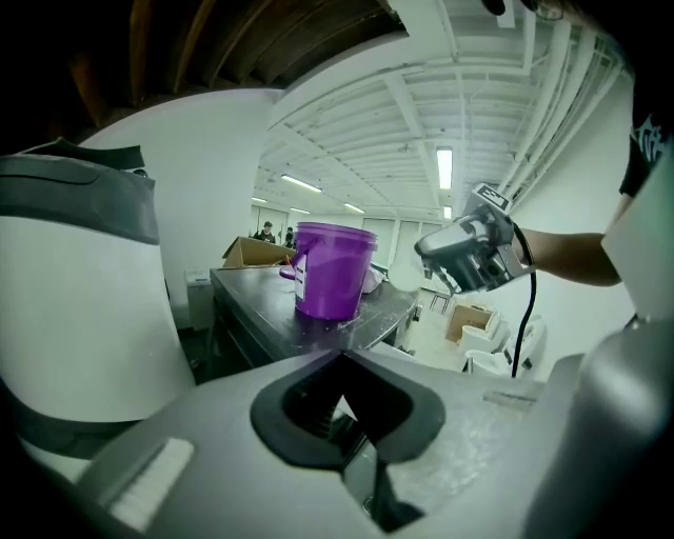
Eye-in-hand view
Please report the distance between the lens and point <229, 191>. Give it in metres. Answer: 1.144m from the camera.
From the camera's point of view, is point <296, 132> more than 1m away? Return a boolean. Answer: true
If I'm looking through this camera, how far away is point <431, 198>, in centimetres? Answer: It's 341.4cm away.
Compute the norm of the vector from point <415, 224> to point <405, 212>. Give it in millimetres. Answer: Estimated: 481mm.
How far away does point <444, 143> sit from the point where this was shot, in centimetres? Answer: Its depth is about 142.0cm.
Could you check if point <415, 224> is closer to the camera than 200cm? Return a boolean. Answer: false
